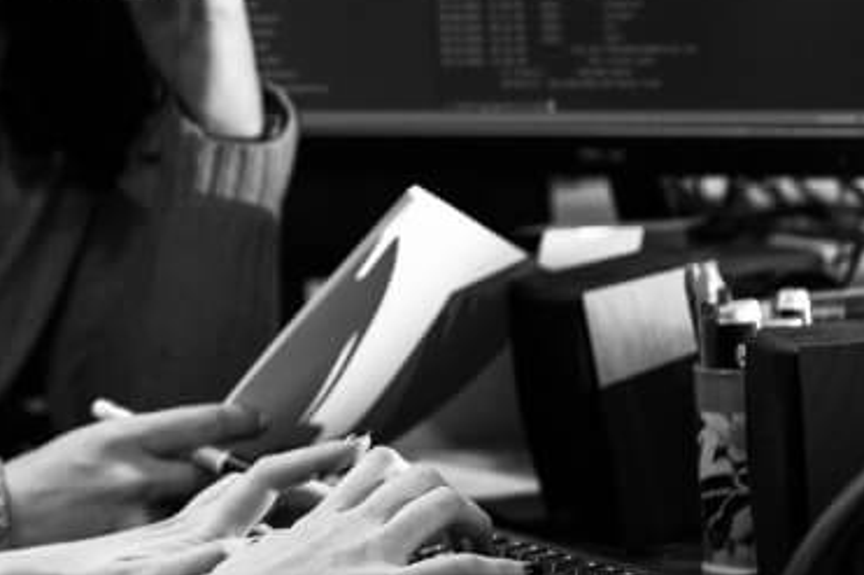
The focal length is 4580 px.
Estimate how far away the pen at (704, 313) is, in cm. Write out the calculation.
Edge pixels: (697, 261), (716, 366)
Real size across the line of sight: about 5.9 cm
Apparent size = sqrt((716 - 697)^2 + (366 - 261)^2) = 107 px
Depth = focal length * real size / apparent size = 4580 * 5.9 / 107 = 252.5 cm
